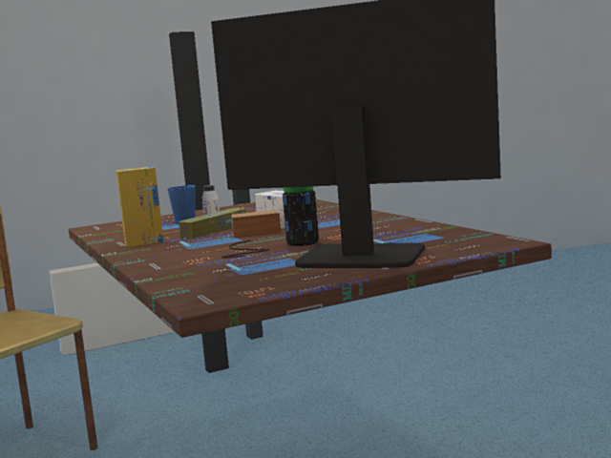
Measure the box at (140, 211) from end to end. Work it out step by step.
Physical size ≈ 17.6 cm
Endpoints: (135, 169), (145, 244)
Size in pixels = √((145 − 135)² + (244 − 169)²) = 76 px
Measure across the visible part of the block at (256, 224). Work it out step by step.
Physical size ≈ 5.3 cm
Endpoints: (255, 212), (257, 235)
Size in pixels = √((257 − 255)² + (235 − 212)²) = 23 px
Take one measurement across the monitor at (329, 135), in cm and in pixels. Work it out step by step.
Physical size ≈ 51.7 cm
Endpoints: (223, 139), (498, 130)
Size in pixels = √((498 − 223)² + (139 − 130)²) = 275 px
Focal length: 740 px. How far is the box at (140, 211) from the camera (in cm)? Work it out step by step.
Distance = focal length × physical size / size in pixels = 740 × 17.6 / 76 = 171.4 cm
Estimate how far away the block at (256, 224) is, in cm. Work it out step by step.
Distance = focal length × physical size / size in pixels = 740 × 5.3 / 23 = 170.5 cm
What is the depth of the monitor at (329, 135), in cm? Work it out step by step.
Distance = focal length × physical size / size in pixels = 740 × 51.7 / 275 = 139.1 cm
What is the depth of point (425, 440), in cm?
243.1
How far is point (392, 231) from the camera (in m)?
1.63
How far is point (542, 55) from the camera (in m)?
4.79
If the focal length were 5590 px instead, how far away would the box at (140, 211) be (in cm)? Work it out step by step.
Distance = focal length × physical size / size in pixels = 5590 × 17.6 / 76 = 1294.5 cm
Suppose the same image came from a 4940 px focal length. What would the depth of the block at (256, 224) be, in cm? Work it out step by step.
Distance = focal length × physical size / size in pixels = 4940 × 5.3 / 23 = 1138.3 cm
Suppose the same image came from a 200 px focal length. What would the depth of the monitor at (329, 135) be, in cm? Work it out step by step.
Distance = focal length × physical size / size in pixels = 200 × 51.7 / 275 = 37.6 cm
